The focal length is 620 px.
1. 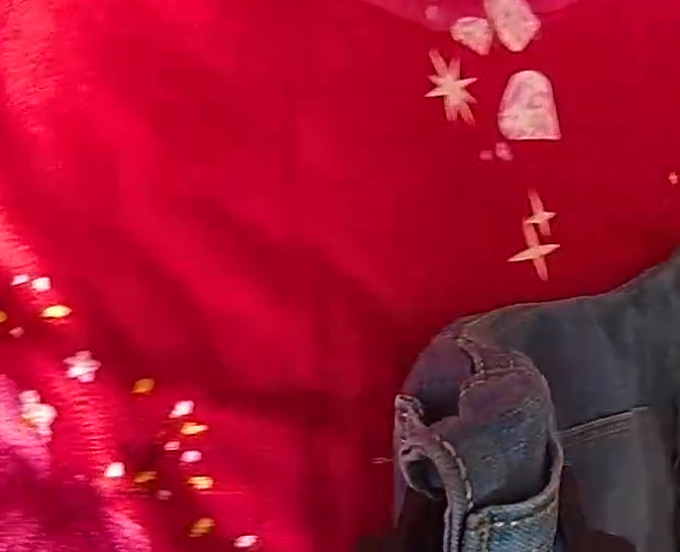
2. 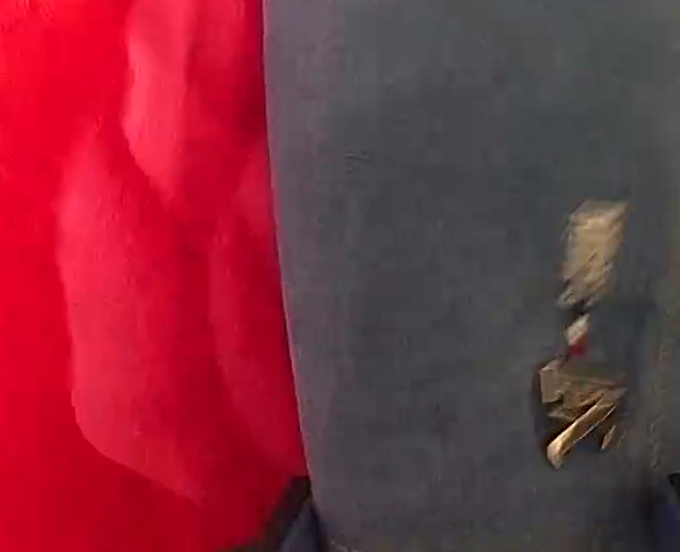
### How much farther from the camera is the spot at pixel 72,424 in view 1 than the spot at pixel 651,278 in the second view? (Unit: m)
0.056 metres.

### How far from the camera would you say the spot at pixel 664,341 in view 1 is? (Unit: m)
0.268 metres.

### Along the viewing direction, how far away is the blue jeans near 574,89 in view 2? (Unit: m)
0.097 metres.

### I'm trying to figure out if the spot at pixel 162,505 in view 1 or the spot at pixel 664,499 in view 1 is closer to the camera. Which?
The spot at pixel 162,505 in view 1.

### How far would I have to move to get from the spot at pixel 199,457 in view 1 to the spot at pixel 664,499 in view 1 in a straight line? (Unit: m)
0.202 metres.

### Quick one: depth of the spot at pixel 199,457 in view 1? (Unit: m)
0.174 metres.

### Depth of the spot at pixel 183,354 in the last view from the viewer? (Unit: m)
0.119 metres.

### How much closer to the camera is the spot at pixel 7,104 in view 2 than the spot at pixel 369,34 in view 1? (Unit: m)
0.110 metres.

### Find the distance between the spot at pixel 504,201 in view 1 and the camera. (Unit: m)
0.256 metres.

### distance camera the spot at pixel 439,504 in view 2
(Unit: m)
0.103 metres.

